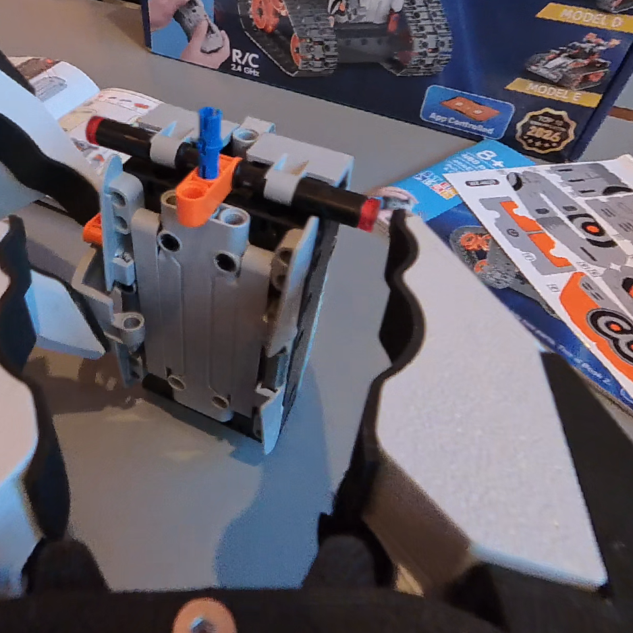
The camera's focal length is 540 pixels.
Length of the straight line joining the surface at (506,343) and the surface at (565,81) (centimetres)? No need to be exact. Tell me briefly.
Straight line: 29 cm.
Length of the straight line joining the surface at (291,106) and the surface at (9,364) (centimetres)? No need to be exact. Tell me briefly.
Straight line: 33 cm.
Length of the straight line joining the surface at (455,368) and the surface at (584,195) (centimetres)? No need to be exact. Tell me briefly.
Straight line: 30 cm.
Which is at less depth: the surface at (9,364) or the surface at (584,195)? Answer in a sentence.
The surface at (9,364) is in front.
Tell me the distance from the viewpoint to the surface at (350,131). Report lengths in centimetres. No need to be exact. Tell me briefly.
About 36 cm.
Please report the distance between the lens and the surface at (455,368). Report lengths in centimetres. No need to be exact. Tell me briefly.
Estimated at 9 cm.
From where this photo was taken, how far away is the surface at (506,343) (centimetres)? No need to be exact. Answer in a sentence.
It's 10 cm away.
